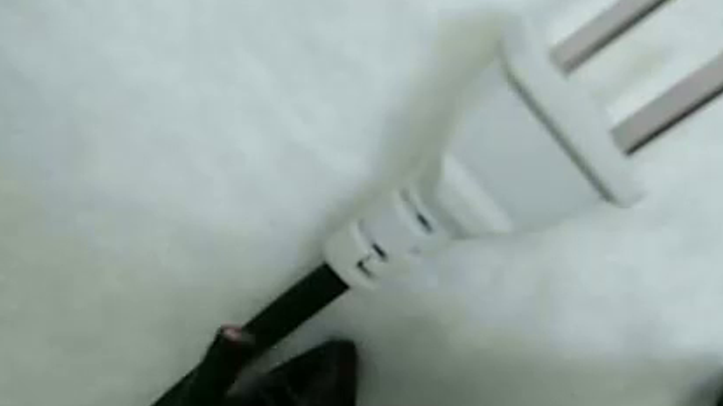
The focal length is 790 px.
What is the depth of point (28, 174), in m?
0.105
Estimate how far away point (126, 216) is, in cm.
10.7
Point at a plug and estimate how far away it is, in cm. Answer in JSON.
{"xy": [534, 151], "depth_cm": 9.0}
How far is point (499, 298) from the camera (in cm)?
11.2
